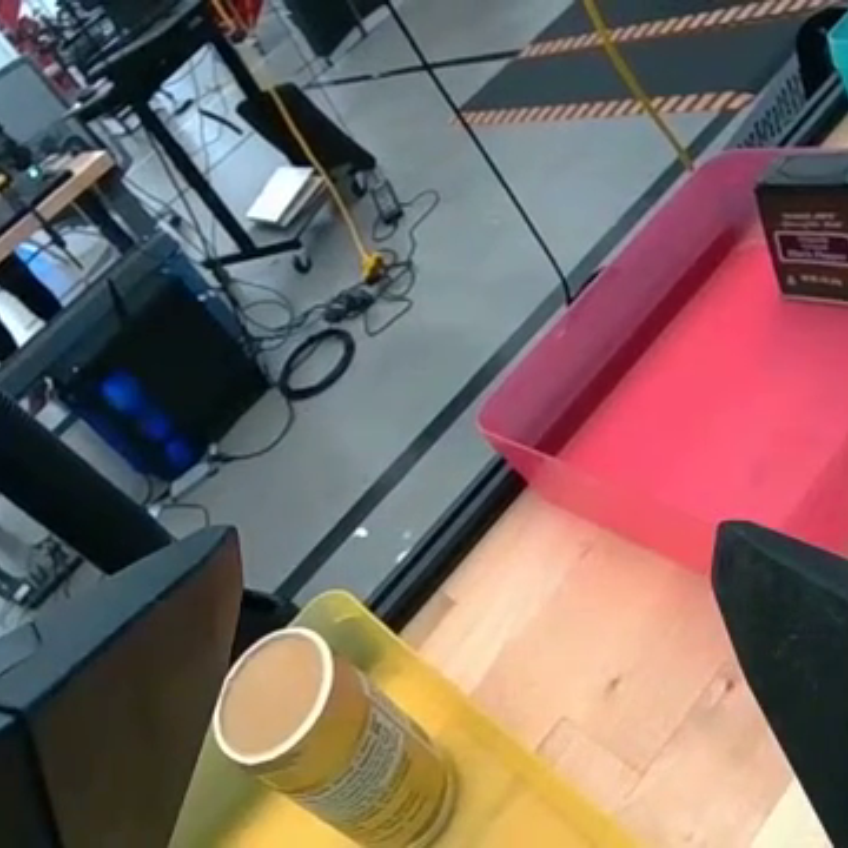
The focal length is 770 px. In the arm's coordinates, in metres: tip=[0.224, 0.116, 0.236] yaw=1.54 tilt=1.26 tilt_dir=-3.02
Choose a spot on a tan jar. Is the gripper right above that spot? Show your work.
Tan jar: pixel (321, 731)
Where the gripper would land: below the image
Gap right in the image ≈ -0.116 m
Gap up in the image ≈ 0.075 m
Image right, in the arm's axes = (cos(yaw), sin(yaw)) = (cos(1.54), sin(1.54)) = (0.031, 1.000)
Image up, in the arm's axes = (-sin(yaw), cos(yaw)) = (-1.000, 0.031)
Move = gap right · image right + gap up · image up = -0.116 · (0.031, 1.000) + 0.075 · (-1.000, 0.031) = (-0.079, -0.114) m
New position = tip + move = (0.224, 0.116) + (-0.079, -0.114) = (0.145, 0.002) m
Distance to move = √((-0.079)² + (-0.114)²) = 0.139 m
Lined up (within 0.02 m)? 0.139 ≥ 0.02, so no
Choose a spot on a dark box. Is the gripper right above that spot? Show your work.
Dark box: pixel (825, 229)
Where the gripper would land: below the image
Gap right in the image ≈ 0.156 m
Gap up in the image ≈ 0.314 m
Image right, in the arm's axes = (cos(yaw), sin(yaw)) = (cos(1.54), sin(1.54)) = (0.031, 1.000)
Image up, in the arm's axes = (-sin(yaw), cos(yaw)) = (-1.000, 0.031)
Move = gap right · image right + gap up · image up = 0.156 · (0.031, 1.000) + 0.314 · (-1.000, 0.031) = (-0.309, 0.166) m
New position = tip + move = (0.224, 0.116) + (-0.309, 0.166) = (-0.085, 0.282) m
Distance to move = √((-0.309)² + 0.166²) = 0.351 m
Lined up (within 0.02 m)? 0.351 ≥ 0.02, so no
